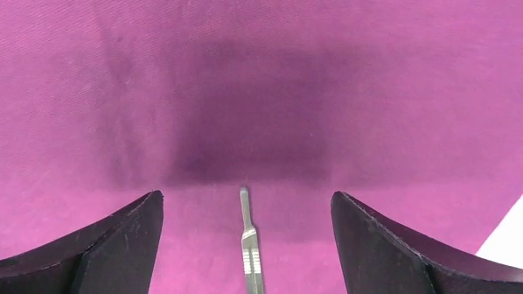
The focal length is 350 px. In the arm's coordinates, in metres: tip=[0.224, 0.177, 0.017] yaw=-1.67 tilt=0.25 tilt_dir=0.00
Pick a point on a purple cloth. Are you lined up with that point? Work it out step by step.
Purple cloth: at (302, 73)
Spot straight below the gripper: (247, 187)
Offset right in the image ≈ 0.020 m
Offset up in the image ≈ 0.056 m
Image right, in the arm's axes = (cos(yaw), sin(yaw)) = (cos(-1.67), sin(-1.67)) = (-0.099, -0.995)
Image up, in the arm's axes = (-sin(yaw), cos(yaw)) = (0.995, -0.099)
Move = offset right · image right + offset up · image up = 0.020 · (-0.099, -0.995) + 0.056 · (0.995, -0.099) = (0.054, -0.025) m
Goal = tip + move = (0.224, 0.177) + (0.054, -0.025) = (0.278, 0.152) m
Length of the move = √(0.054² + (-0.025)²) = 0.060 m
Lined up (within 0.02 m)? 0.060 ≥ 0.02, so no
